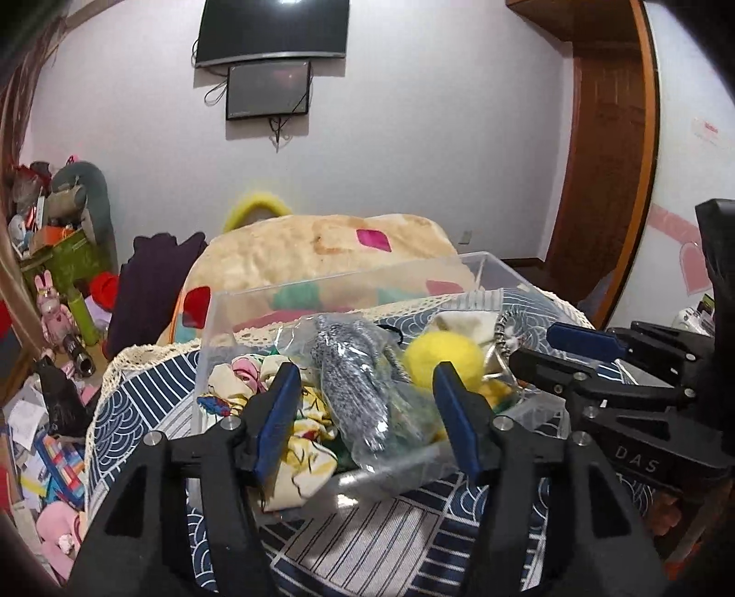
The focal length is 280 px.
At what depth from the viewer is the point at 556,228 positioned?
186.4 centimetres

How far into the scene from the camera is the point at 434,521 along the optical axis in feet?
0.42

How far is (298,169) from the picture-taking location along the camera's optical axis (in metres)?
1.30

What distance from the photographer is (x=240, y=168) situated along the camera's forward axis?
1.20 metres

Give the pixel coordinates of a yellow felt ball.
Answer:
(443,358)

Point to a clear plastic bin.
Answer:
(216, 317)

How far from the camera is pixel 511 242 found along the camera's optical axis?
197.0 centimetres

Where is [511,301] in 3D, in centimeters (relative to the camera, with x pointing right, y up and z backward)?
(13.2, -0.4, -23.6)

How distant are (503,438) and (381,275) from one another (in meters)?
0.18

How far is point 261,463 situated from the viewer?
0.06 metres

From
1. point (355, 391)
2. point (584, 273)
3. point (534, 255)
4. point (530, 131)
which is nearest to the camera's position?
point (355, 391)

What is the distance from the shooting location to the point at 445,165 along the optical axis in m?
1.50

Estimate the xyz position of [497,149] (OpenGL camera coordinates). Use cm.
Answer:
(84.9, 96.5, -151.9)

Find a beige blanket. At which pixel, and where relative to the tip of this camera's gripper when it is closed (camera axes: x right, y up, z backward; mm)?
(322, 248), offset (-104, 146, -510)

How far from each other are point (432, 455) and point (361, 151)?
1486 mm

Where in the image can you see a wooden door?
[602, 161]

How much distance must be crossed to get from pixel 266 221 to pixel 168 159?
92.9 cm

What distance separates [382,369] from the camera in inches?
5.08

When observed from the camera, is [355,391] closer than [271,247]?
Yes

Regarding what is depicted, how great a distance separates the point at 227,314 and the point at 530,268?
2391mm

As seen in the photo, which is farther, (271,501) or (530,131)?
(530,131)
